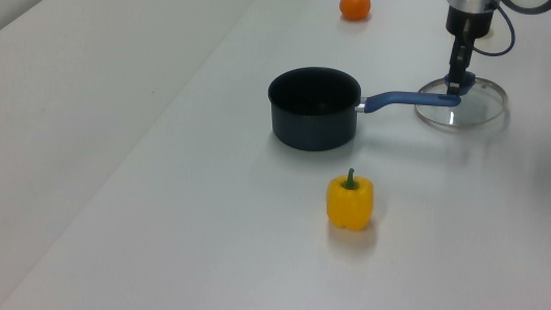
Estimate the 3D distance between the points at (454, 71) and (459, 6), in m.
0.117
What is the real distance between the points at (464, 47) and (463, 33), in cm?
2.8
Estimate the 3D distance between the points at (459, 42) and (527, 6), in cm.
18.9
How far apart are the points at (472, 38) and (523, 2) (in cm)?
17.7
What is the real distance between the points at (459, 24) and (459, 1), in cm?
4.6
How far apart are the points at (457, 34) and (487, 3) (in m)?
0.078
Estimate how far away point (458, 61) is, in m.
1.107
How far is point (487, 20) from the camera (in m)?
1.091
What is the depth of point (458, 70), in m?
1.121
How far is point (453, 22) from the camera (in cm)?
110.9
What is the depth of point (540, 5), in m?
0.928
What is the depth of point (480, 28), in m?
1.096
